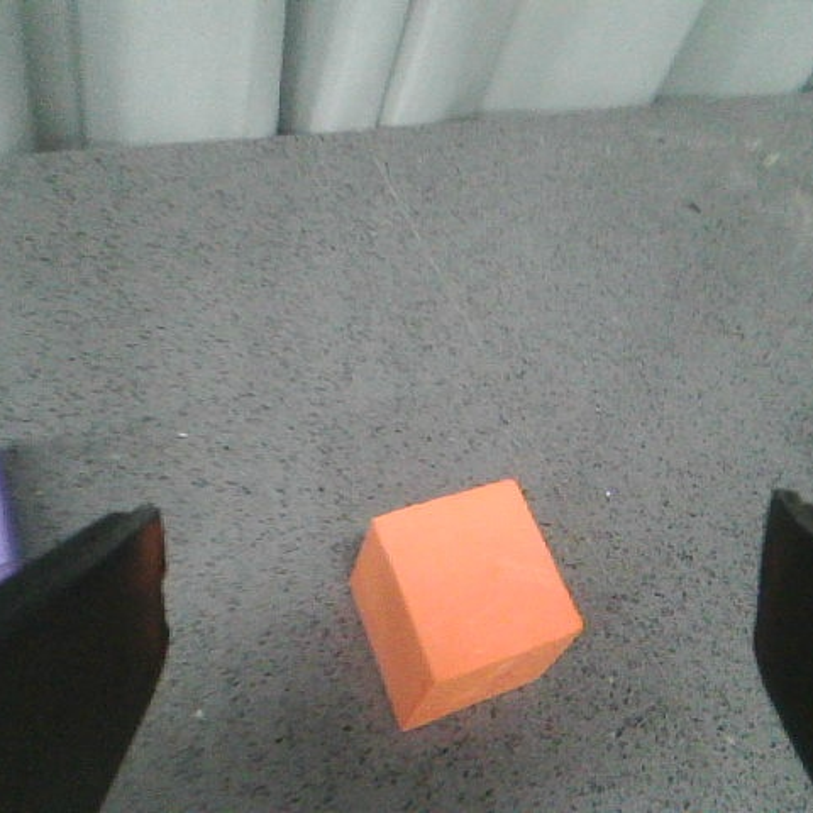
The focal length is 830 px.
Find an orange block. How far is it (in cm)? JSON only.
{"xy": [468, 610], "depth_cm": 28.3}
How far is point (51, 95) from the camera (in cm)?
46.3
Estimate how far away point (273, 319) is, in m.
0.42
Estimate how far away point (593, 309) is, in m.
0.48
